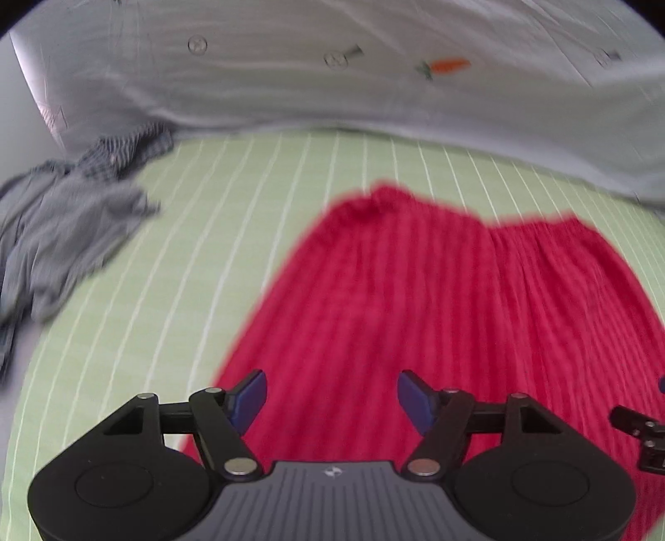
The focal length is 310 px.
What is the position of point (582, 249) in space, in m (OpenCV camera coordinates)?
(0.282, -0.058, 0.260)

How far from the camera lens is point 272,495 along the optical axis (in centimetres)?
5.1

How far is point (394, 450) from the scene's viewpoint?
17.7cm

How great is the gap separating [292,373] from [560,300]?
0.241m

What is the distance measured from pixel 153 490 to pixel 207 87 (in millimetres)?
476

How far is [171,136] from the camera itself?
1.323 ft

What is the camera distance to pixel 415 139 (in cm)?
39.0

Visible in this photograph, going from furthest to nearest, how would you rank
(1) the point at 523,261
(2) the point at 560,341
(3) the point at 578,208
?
1. (3) the point at 578,208
2. (1) the point at 523,261
3. (2) the point at 560,341

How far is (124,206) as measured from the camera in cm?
29.7

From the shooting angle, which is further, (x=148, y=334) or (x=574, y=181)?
(x=574, y=181)

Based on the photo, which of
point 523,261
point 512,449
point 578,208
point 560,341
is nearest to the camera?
point 512,449

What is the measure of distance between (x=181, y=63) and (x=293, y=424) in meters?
0.470

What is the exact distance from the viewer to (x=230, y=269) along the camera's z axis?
265 millimetres

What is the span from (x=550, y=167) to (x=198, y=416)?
549 millimetres

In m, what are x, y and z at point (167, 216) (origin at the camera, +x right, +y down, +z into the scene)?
(-0.187, -0.096, 0.308)

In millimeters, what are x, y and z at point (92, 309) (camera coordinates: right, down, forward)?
(-240, 9, 242)

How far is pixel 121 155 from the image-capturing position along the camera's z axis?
14.00 inches

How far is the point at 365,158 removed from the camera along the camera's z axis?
363 mm

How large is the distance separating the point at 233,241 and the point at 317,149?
185 mm

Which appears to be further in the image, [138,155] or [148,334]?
[138,155]

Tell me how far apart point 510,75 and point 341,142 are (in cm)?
26.3

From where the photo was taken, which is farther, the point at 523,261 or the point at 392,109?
the point at 392,109

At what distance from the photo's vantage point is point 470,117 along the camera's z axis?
35.7 centimetres
